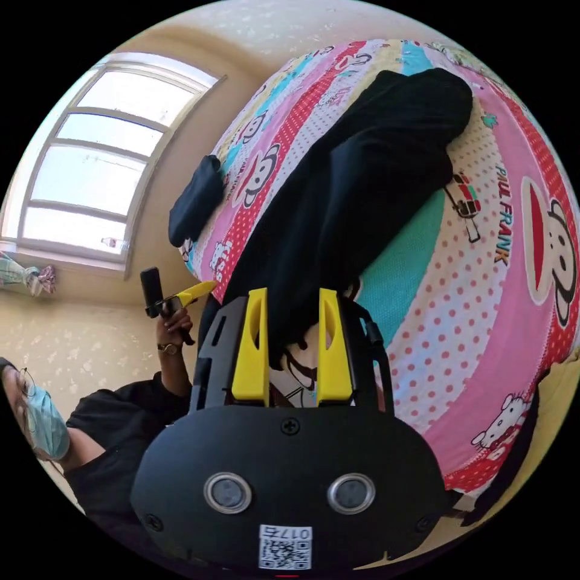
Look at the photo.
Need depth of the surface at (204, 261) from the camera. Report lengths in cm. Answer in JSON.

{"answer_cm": 50.1}

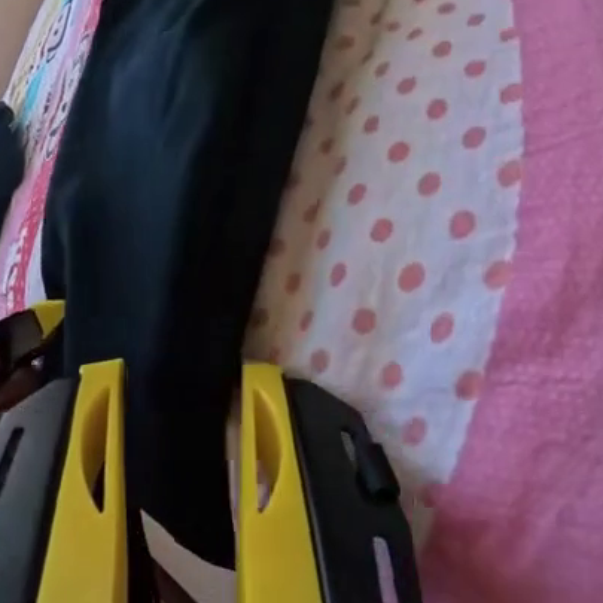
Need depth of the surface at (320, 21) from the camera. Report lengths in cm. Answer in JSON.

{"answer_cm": 19.0}

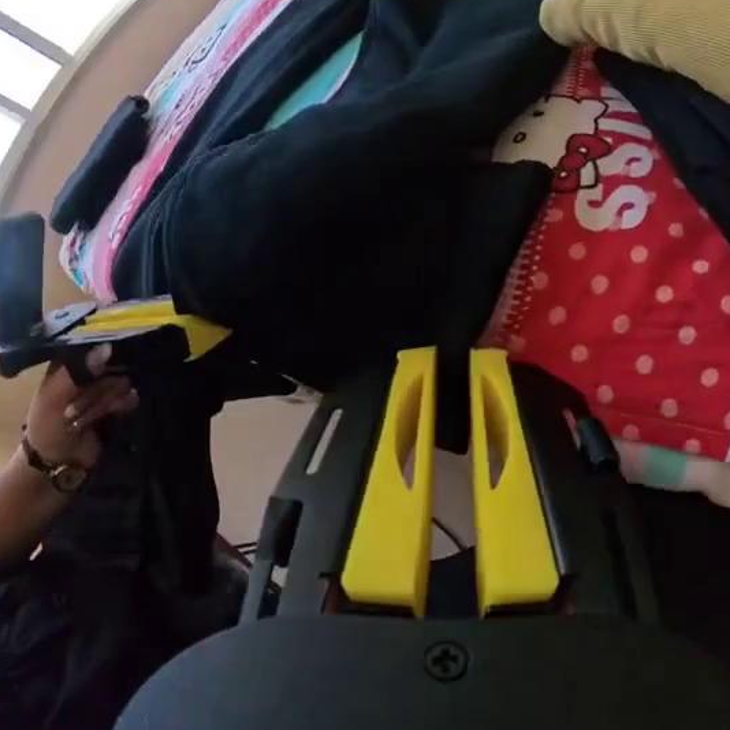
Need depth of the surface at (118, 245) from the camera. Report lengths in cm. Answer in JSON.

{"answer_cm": 51.2}

